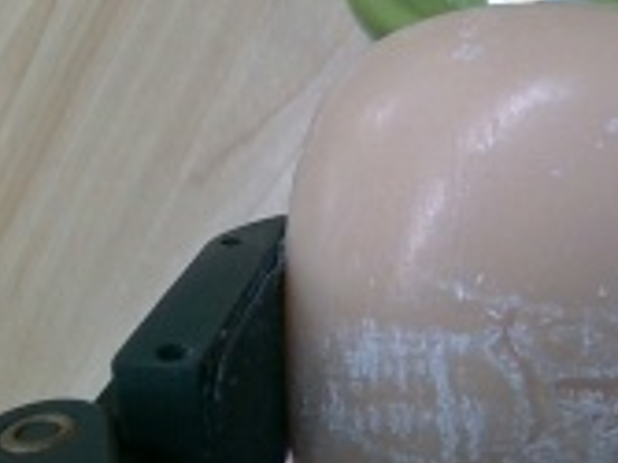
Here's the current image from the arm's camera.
Is the soap located at [542, 361] nearer than 4 centimetres to the camera or not? Answer yes or no.
No
What's the spatial distance between point [20, 72] and the soap located at [542, 361] in centimetres?
18.2 centimetres
How much distance separates the camera from point [72, 420] in centimetres?
7.2 centimetres
Depth of point [275, 435] from the viewer in centimetres?
8.1 centimetres
